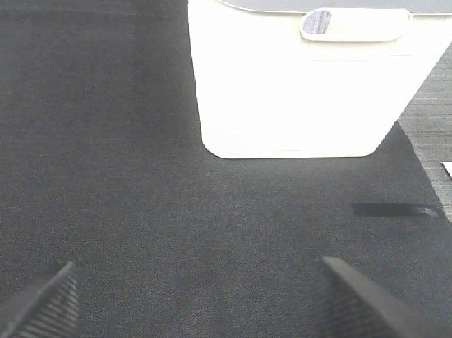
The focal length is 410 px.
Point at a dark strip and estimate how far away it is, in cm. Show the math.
Position in the image: (391, 209)
Opposite edges: (352, 209), (442, 210)
Size in pixels = √((442 − 352)² + (210 − 209)²) = 90 px
Actual size ≈ 9.5 cm
Depth = focal length × actual size / size in pixels = 410 × 9.5 / 90 = 43.3 cm
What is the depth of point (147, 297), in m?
0.359
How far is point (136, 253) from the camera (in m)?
0.386
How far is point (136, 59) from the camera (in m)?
0.590
